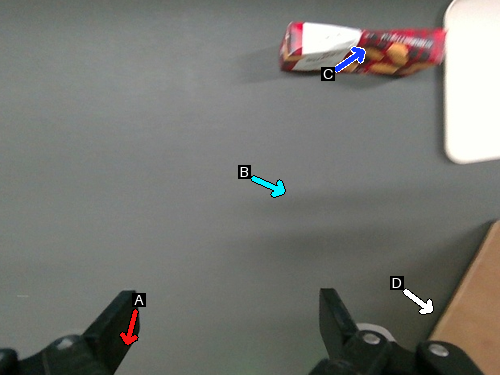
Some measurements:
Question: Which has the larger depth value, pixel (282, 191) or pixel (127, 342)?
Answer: Pixel (282, 191) is further away.

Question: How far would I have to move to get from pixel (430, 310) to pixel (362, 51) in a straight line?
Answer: approx 50.2 centimetres

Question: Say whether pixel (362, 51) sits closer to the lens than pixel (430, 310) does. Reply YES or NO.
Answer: YES.

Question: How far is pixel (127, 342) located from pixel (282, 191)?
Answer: Looks like 44.0 centimetres.

